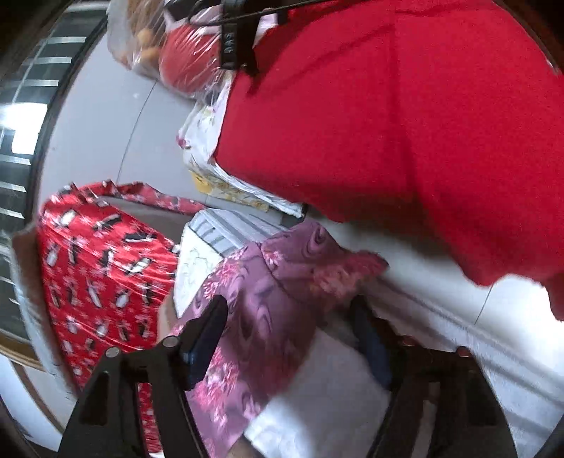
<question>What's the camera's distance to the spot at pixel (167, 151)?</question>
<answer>47.8 cm</answer>
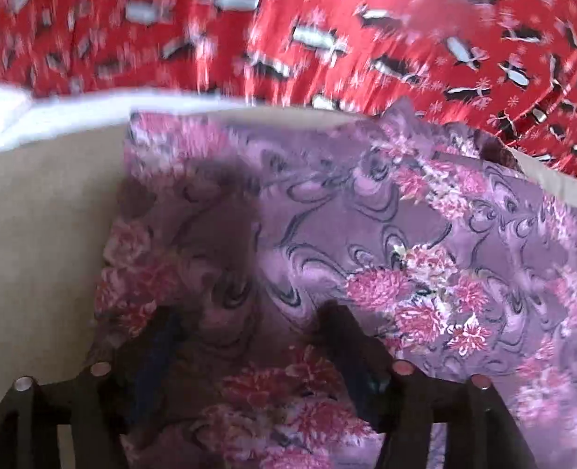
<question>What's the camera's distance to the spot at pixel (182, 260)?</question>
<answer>10.8 cm</answer>
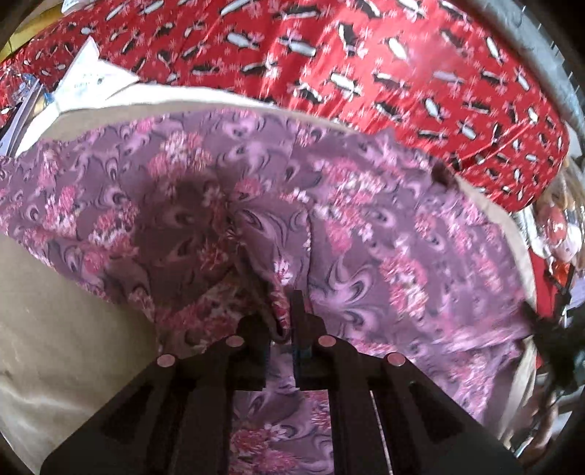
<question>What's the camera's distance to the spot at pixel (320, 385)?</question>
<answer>6.5 cm</answer>
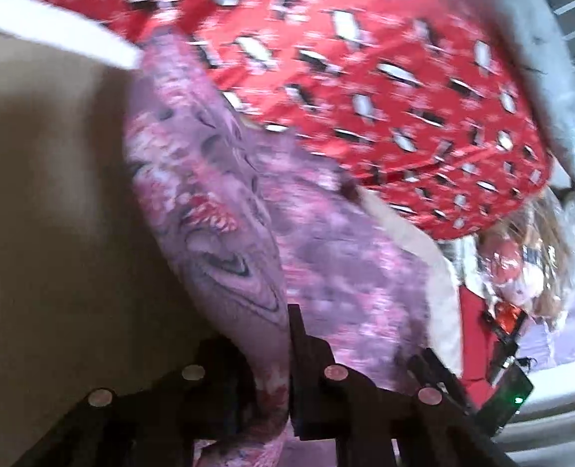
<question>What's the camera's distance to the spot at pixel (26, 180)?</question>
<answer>11.8 cm</answer>
